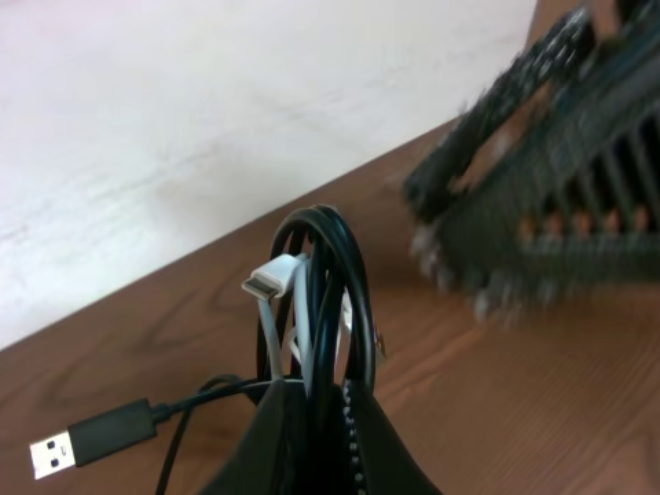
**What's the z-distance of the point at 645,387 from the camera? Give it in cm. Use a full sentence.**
Along the camera's viewing axis, the point at 645,387 is 49.5cm out.

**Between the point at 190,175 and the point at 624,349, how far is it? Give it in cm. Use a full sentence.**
The direct distance between the point at 624,349 and the point at 190,175 works out to 56.7cm.

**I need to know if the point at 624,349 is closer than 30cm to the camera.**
no

